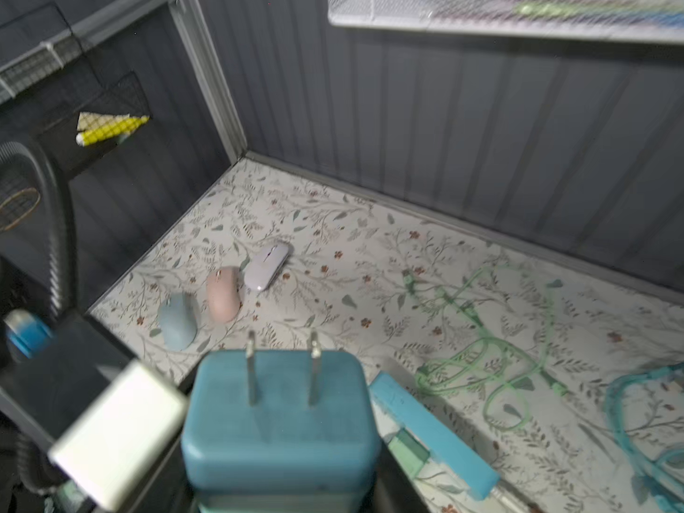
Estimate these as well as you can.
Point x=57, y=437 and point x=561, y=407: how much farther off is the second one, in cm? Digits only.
39.6

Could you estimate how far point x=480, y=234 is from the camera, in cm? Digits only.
62.5

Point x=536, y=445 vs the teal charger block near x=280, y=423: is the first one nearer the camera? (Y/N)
N.

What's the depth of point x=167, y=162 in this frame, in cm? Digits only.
69.8

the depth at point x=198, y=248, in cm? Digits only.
66.3

